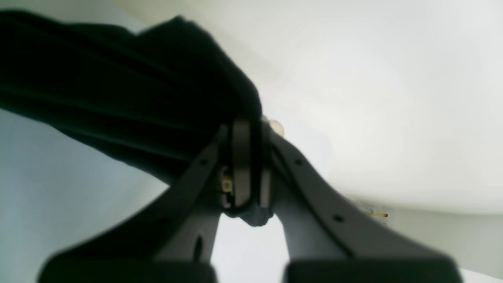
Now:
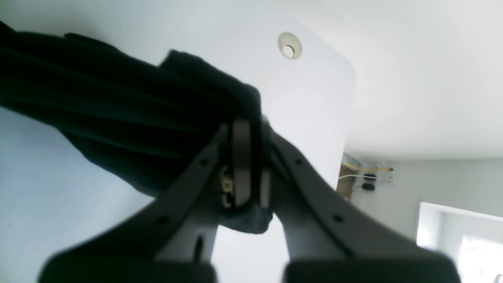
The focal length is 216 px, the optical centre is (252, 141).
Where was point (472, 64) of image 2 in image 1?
[434, 143]
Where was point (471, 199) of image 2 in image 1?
[461, 252]
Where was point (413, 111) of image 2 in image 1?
[395, 171]
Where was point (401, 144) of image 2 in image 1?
[391, 193]
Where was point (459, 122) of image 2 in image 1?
[438, 183]
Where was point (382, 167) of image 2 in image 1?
[377, 212]
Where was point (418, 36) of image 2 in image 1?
[382, 121]
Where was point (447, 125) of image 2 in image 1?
[428, 183]
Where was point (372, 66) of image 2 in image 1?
[350, 136]
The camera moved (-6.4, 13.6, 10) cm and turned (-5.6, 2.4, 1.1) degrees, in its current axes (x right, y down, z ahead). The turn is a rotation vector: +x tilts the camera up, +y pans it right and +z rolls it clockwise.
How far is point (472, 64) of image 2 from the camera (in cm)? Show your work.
Same point in image 1: (434, 143)
Lens distortion: too large to triangulate
Depth by eye ≈ 55.7 cm
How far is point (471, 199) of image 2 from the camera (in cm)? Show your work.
Same point in image 1: (461, 252)
Lens distortion: small
With the camera's turn undone = (461, 252) rotated by (5.6, -2.4, -1.1) degrees = (438, 219)
Parallax in x = 438 − 471 = -33 px
Pixels from centre = 438 − 252 = 186 px
Depth = (focal length × move right − pixels from centre × move ahead) / parallax = (216 × (-6.4) − 186 × 10) / (-33) = (-1382.4 − 1860) / (-33) = -3242.4 / (-33) = 98.3 cm
